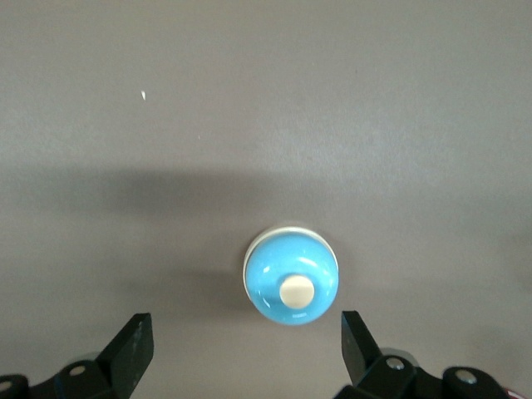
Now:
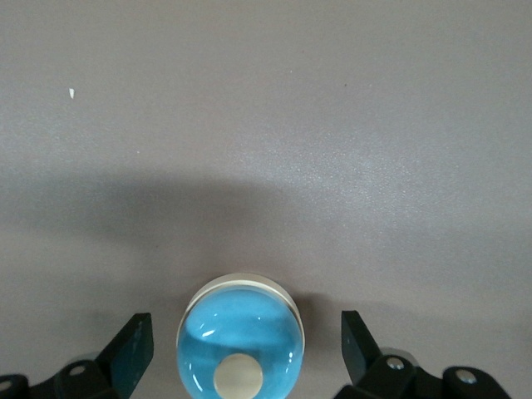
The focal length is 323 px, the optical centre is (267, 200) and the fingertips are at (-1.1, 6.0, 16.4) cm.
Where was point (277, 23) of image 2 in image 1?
[298, 25]
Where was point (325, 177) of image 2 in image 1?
[345, 146]
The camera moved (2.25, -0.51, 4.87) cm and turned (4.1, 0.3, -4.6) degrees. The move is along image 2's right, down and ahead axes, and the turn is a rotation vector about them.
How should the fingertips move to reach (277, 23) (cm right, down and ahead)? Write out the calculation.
Same point in image 1: (298, 25)
Lens distortion: small
With the camera's turn undone = (298, 25) rotated by (-4.1, -0.3, 4.6) degrees = (308, 57)
Disparity in y = 57 - 23 = 34 px
Pixels from centre = 57 - 200 = -143 px
Depth = (focal length × move down - pixels from centre × move ahead) / disparity = (323 × (-0.51) - (-143) × 4.87) / 34 = (-164.73 - (-696.41)) / 34 = 531.68 / 34 = 15.6 cm
Right of the camera = (x - centre x) × depth / focal length = (277 - 267) × 15.6 / 323 = 0.5 cm
Down from the camera = (y - centre y) × depth / focal length = (23 - 200) × 15.6 / 323 = -8.5 cm
Offset = (right, down, depth) - fingertips = (0.5, -8.5, 15.6) - (-1.1, 6.0, 16.4) = (1.6, -14.5, -0.8) cm
Between the fingers? no
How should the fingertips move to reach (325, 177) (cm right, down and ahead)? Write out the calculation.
Same point in image 1: (345, 146)
Lens distortion: small
With the camera's turn undone = (345, 146) rotated by (-4.1, -0.3, 4.6) degrees = (346, 176)
Disparity in x = 346 - 325 = 21 px
Pixels from centre = 346 - 267 = 79 px
Depth = (focal length × move right - pixels from centre × move ahead) / disparity = (323 × 2.25 - 79 × 4.87) / 21 = (726.75 - 384.73) / 21 = 342.02 / 21 = 16.3 cm
Right of the camera = (x - centre x) × depth / focal length = (325 - 267) × 16.3 / 323 = 2.9 cm
Down from the camera = (y - centre y) × depth / focal length = (177 - 200) × 16.3 / 323 = -1.2 cm
Offset = (right, down, depth) - fingertips = (2.9, -1.2, 16.3) - (-1.1, 6.0, 16.4) = (4.0, -7.2, -0.1) cm
Between the fingers? no
